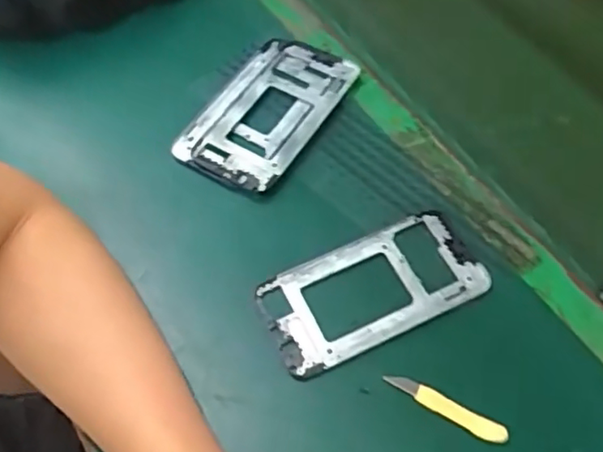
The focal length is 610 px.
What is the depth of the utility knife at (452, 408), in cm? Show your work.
Edges: (384, 376), (508, 440)
Actual size parallel to the image plane ≈ 8.9 cm
Apparent size = √((508 − 384)² + (440 − 376)²) = 140 px
Distance from the camera = focal length × actual size ÷ apparent size = 610 × 8.9 ÷ 140 = 38.8 cm
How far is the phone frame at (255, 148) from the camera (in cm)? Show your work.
Edges: (318, 48), (213, 178)
Actual size parallel to the image plane ≈ 14.0 cm
Apparent size = √((318 − 213)² + (178 − 48)²) = 167 px
Distance from the camera = focal length × actual size ÷ apparent size = 610 × 14.0 ÷ 167 = 51.1 cm
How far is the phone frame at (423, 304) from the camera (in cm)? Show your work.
Edges: (282, 357), (482, 263)
Actual size parallel to the image plane ≈ 15.6 cm
Apparent size = √((482 − 282)² + (357 − 263)²) = 221 px
Distance from the camera = focal length × actual size ÷ apparent size = 610 × 15.6 ÷ 221 = 43.1 cm
